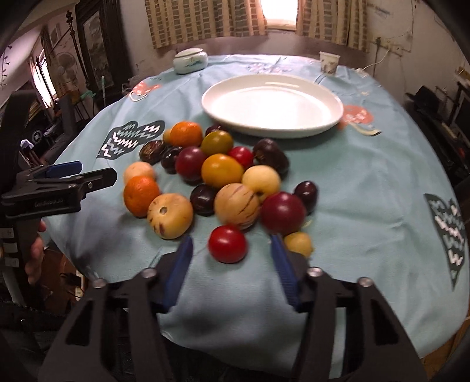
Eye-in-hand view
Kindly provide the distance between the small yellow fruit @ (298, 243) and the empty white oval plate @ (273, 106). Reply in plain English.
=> Straight-line distance, the small yellow fruit @ (298, 243) to the empty white oval plate @ (273, 106): 0.264 m.
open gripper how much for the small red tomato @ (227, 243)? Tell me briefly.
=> The width of the small red tomato @ (227, 243) is 0.033 m.
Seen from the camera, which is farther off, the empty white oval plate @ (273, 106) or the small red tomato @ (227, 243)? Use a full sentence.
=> Of the empty white oval plate @ (273, 106) and the small red tomato @ (227, 243), the more distant from the viewpoint is the empty white oval plate.
